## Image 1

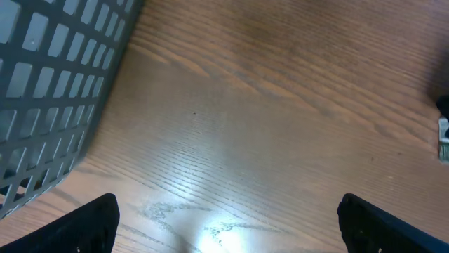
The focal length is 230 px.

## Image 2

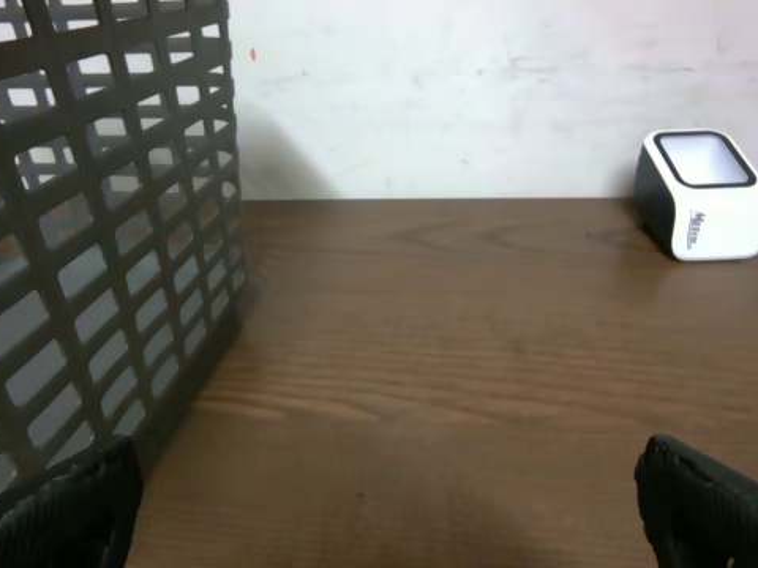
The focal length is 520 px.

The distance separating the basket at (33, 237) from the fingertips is 0.16 m.
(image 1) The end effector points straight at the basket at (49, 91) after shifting 0.15 m to the left and 0.01 m up.
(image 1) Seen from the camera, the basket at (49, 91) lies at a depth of 0.19 m.
